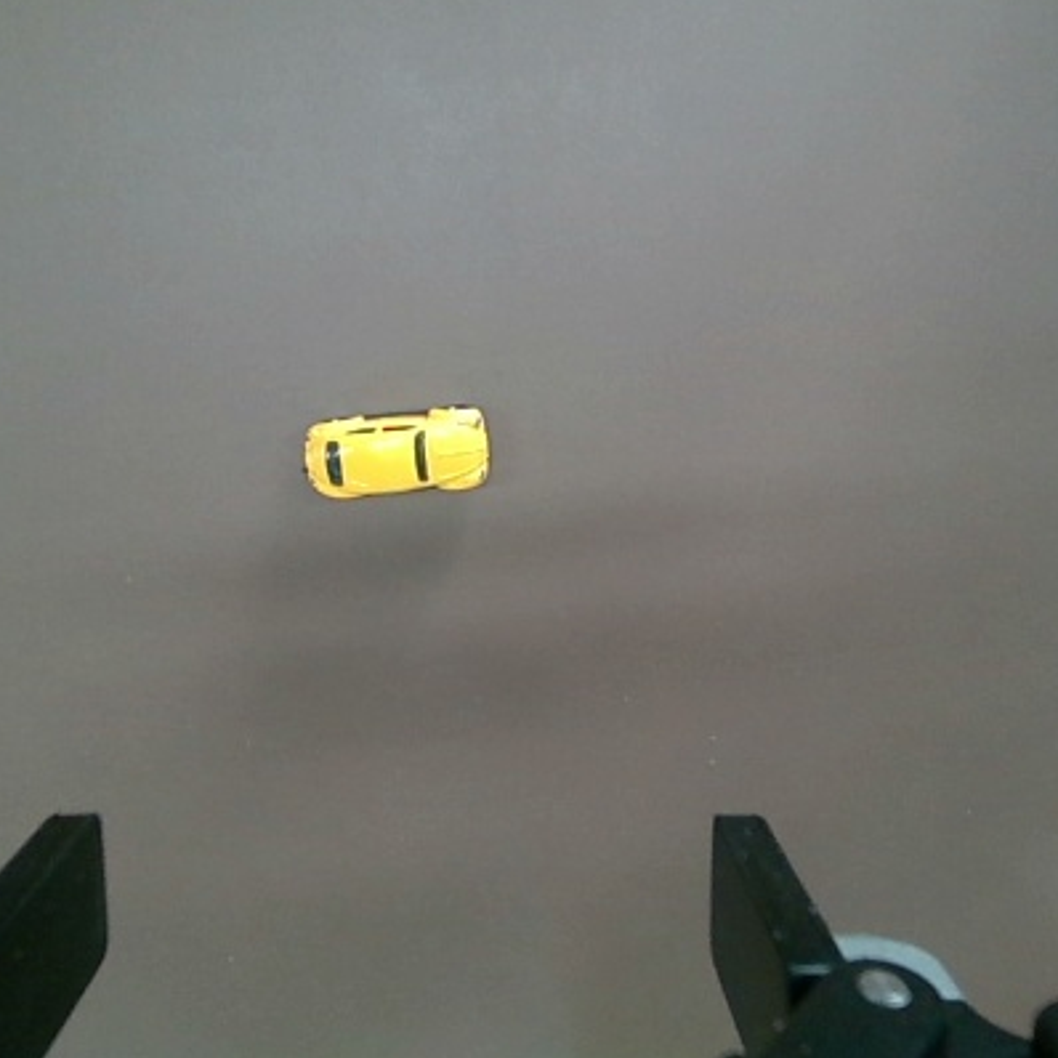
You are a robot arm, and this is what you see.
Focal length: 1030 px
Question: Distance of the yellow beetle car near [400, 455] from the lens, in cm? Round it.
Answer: 58

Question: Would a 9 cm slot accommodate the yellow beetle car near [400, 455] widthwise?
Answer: yep

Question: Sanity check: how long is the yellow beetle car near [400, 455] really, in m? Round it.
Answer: 0.11

